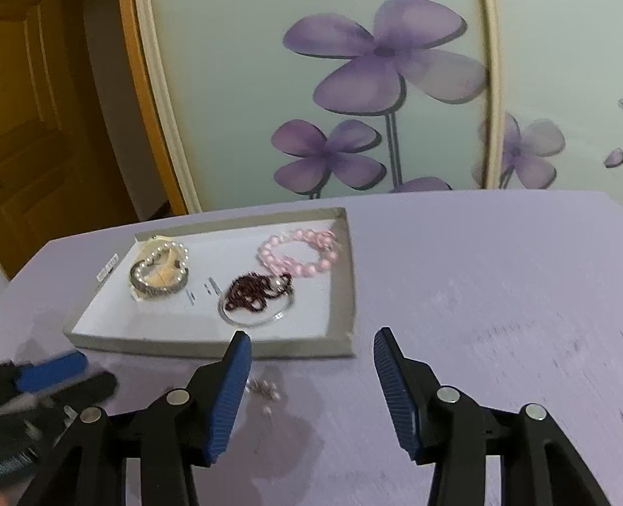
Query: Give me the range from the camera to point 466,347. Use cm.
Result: about 20.3 cm
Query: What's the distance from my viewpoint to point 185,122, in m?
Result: about 0.694 m
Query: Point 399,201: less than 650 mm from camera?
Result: yep
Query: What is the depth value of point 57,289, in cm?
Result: about 35.2 cm
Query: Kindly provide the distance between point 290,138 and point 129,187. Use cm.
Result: about 169.3 cm
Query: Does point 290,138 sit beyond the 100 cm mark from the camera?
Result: nope
